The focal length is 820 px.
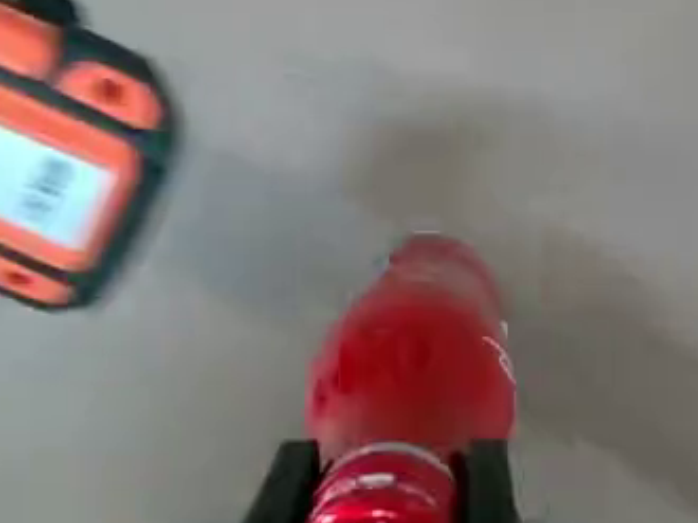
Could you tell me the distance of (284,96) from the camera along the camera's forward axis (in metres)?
0.46

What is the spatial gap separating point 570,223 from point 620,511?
0.12 m

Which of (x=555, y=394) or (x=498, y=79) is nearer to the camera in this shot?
(x=555, y=394)

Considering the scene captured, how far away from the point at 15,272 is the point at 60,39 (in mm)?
60

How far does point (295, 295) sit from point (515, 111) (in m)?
0.15

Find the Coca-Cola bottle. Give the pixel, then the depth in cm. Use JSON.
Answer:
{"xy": [411, 356], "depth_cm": 17.3}

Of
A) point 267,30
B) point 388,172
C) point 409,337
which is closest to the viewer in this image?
point 409,337

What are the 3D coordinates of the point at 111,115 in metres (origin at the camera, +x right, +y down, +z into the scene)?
(-0.057, -0.036, 0.204)

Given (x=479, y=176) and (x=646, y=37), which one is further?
(x=479, y=176)

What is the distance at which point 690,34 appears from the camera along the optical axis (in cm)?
33.0

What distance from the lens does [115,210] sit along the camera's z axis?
20.9 cm

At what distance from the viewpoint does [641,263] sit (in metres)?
0.34

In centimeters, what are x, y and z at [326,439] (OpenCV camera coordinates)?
(-0.4, 3.3, 16.0)

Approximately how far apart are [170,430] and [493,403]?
33.8 centimetres

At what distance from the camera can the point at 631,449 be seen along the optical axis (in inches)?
13.01

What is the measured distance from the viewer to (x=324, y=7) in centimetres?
44.8

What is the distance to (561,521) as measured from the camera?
0.34m

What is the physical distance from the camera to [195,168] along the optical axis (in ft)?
1.61
